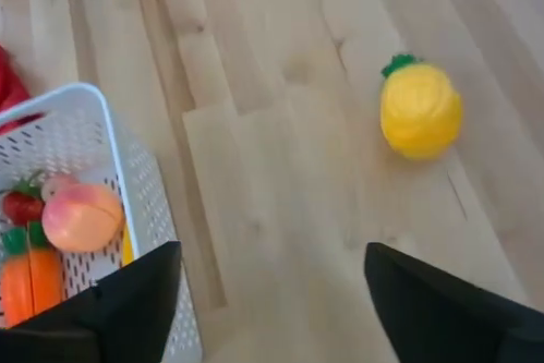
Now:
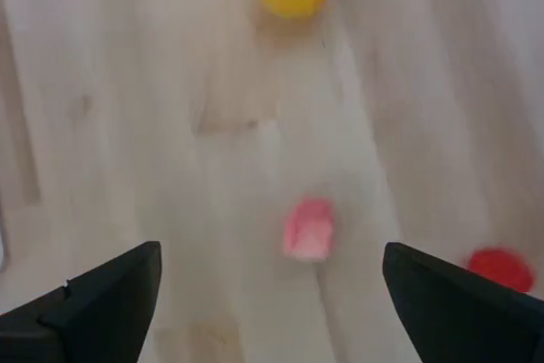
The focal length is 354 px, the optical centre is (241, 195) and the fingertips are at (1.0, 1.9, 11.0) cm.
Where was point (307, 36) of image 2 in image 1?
[429, 170]
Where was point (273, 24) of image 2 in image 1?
[399, 161]
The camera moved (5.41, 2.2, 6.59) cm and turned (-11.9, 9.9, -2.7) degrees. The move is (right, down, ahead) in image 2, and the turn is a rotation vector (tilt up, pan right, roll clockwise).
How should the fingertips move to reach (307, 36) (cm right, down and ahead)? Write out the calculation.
Match in image 1: (429, 170)
Lens distortion: small
With the camera's turn undone = (429, 170) rotated by (11.9, -9.9, 2.7) degrees = (364, 106)
Parallax in y = 106 - 36 = 70 px
Pixels from centre = 106 - 195 = -89 px
Depth = (focal length * move down - pixels from centre * move ahead) / parallax = (354 * 2.2 - (-89) * 6.59) / 70 = (778.8 - (-586.51)) / 70 = 1365.31 / 70 = 19.5 cm
Right of the camera = (x - centre x) * depth / focal length = (307 - 241) * 19.5 / 354 = 3.6 cm
Down from the camera = (y - centre y) * depth / focal length = (36 - 195) * 19.5 / 354 = -8.8 cm
Offset = (right, down, depth) - fingertips = (3.6, -8.8, 19.5) - (1.0, 1.9, 11.0) = (2.6, -10.7, 8.5) cm
Between the fingers? no
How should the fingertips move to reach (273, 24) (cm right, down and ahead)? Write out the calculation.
Match in image 1: (399, 161)
Lens distortion: small
With the camera's turn undone = (399, 161) rotated by (11.9, -9.9, 2.7) degrees = (338, 95)
Parallax in y = 95 - 24 = 71 px
Pixels from centre = 95 - 195 = -100 px
Depth = (focal length * move down - pixels from centre * move ahead) / parallax = (354 * 2.2 - (-100) * 6.59) / 71 = (778.8 - (-659)) / 71 = 1437.8 / 71 = 20.3 cm
Right of the camera = (x - centre x) * depth / focal length = (273 - 241) * 20.3 / 354 = 1.8 cm
Down from the camera = (y - centre y) * depth / focal length = (24 - 195) * 20.3 / 354 = -9.8 cm
Offset = (right, down, depth) - fingertips = (1.8, -9.8, 20.3) - (1.0, 1.9, 11.0) = (0.8, -11.7, 9.3) cm
Between the fingers? no
